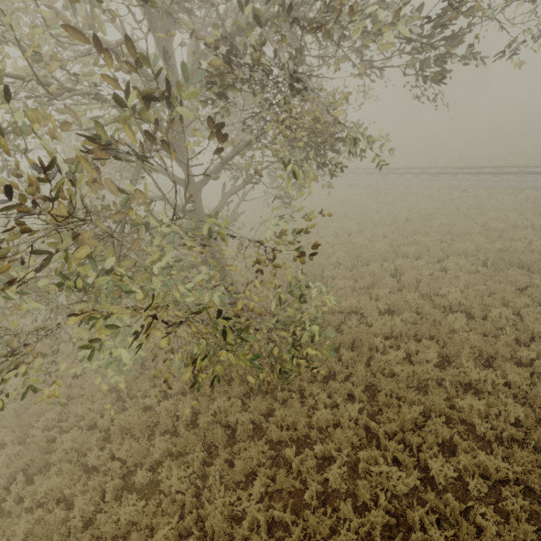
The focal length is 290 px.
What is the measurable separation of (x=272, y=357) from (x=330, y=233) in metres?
11.7

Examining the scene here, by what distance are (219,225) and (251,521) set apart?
225 inches

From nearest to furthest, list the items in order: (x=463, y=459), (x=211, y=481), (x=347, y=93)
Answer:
(x=347, y=93)
(x=463, y=459)
(x=211, y=481)

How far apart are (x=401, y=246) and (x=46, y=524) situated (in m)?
14.7

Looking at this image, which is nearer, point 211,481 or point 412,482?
point 412,482

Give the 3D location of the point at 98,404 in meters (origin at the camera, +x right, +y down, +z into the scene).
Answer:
(-5.04, 3.91, 8.68)

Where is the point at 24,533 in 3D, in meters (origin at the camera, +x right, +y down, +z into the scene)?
(-5.01, 5.34, 6.08)

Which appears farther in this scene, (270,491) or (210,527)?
(270,491)

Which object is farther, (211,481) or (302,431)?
(302,431)

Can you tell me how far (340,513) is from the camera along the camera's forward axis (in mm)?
5641

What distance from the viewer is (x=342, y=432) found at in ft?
22.4

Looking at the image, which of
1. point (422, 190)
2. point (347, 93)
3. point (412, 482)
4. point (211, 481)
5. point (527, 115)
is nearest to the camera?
point (347, 93)

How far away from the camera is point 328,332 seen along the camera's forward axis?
17.7 feet

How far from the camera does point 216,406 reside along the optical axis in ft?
25.7

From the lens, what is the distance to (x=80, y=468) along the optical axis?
736cm

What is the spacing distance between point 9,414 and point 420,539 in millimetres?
11340

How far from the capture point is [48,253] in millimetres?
3492

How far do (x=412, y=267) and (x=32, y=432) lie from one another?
13958 mm

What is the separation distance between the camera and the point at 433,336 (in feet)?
29.8

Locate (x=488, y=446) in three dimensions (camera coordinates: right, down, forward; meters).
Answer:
(4.71, 3.80, 6.36)

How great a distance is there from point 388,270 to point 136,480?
10.9 meters
